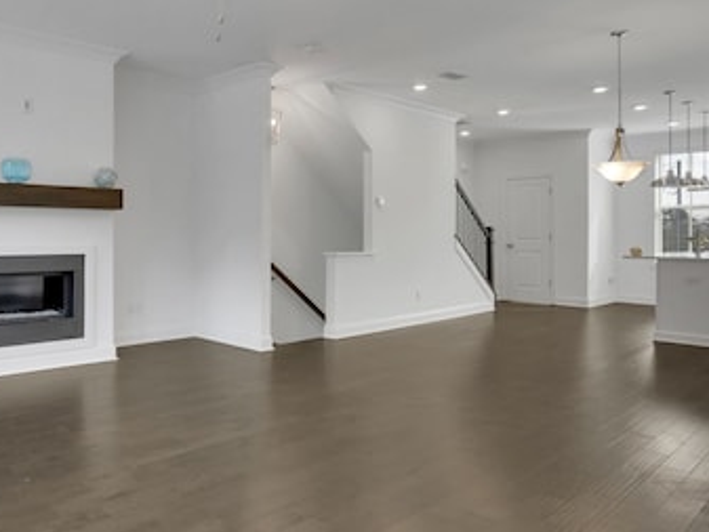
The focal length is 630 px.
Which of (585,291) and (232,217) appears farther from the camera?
(585,291)

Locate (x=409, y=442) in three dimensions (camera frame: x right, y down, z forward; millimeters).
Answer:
(278, 993, 3713)

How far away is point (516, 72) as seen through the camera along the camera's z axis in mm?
6822

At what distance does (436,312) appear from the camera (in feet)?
28.9

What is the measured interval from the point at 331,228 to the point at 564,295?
13.9 feet

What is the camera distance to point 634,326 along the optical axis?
342 inches

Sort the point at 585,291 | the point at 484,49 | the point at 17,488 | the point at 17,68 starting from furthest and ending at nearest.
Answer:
the point at 585,291 > the point at 484,49 > the point at 17,68 > the point at 17,488

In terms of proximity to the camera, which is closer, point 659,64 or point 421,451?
point 421,451

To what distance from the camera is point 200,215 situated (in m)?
6.69

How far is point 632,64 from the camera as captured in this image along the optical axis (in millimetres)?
6635

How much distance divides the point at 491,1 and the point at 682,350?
14.0 ft

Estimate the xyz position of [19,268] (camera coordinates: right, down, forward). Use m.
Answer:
(-2.75, 0.02, 4.78)

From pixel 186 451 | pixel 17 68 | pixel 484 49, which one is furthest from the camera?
pixel 484 49

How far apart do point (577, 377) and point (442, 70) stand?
3.22 metres

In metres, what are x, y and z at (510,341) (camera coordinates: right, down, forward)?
(1.61, 0.81, 7.29)

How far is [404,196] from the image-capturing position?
8.31m

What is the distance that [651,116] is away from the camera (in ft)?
31.9

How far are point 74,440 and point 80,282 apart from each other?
2.19 meters

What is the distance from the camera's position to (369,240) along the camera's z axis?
7731mm

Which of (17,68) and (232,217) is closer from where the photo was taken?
(17,68)

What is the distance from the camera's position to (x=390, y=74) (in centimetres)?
674

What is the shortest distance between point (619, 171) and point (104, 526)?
5836 mm

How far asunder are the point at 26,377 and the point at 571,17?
16.7ft
